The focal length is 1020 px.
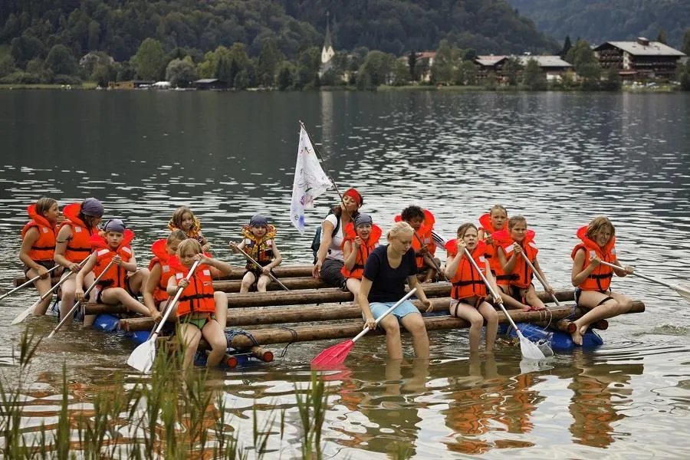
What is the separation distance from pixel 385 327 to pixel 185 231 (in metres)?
3.51

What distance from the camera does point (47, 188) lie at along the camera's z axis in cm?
3256

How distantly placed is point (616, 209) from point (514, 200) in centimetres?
333

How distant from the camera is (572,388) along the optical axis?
1150cm

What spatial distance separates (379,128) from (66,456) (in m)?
61.2

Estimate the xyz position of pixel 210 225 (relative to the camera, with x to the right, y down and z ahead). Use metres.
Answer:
(-3.24, -0.12, 24.62)

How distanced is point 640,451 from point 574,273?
4462 millimetres

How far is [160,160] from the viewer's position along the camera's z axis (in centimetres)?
4300

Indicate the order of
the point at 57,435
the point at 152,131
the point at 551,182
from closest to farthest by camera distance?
the point at 57,435 → the point at 551,182 → the point at 152,131

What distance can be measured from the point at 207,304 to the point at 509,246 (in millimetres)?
4439

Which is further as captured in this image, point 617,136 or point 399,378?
point 617,136

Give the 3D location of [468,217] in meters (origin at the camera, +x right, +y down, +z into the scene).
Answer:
(3.21, -0.33, 26.47)

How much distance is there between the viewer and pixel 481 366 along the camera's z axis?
12.5m

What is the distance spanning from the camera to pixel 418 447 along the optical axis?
31.2ft

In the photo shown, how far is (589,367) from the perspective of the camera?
12414mm

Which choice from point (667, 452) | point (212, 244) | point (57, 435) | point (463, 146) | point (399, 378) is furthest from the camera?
point (463, 146)

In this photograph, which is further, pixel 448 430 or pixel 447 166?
pixel 447 166

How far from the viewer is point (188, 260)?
11.8 m

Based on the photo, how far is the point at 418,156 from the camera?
45.8 m

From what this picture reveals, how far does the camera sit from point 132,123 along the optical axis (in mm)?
73250

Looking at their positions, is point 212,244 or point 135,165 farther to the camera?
point 135,165

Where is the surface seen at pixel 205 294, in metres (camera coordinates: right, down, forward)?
(-1.62, 0.75, 11.86)

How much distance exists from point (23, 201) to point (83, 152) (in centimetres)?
1810
